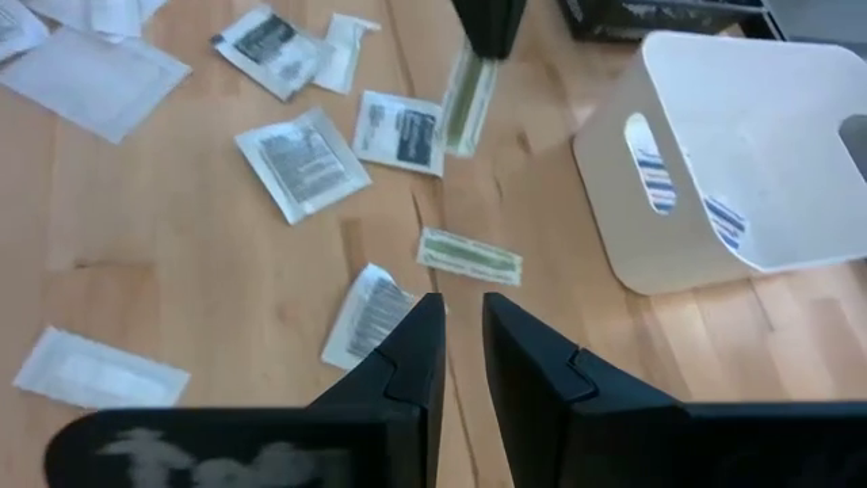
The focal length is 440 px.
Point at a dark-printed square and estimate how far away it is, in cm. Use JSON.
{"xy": [416, 122], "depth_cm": 27.2}
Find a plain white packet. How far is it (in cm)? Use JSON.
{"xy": [88, 374], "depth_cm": 18.3}
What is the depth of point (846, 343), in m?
0.308
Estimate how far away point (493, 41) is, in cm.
18.1
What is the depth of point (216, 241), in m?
0.217
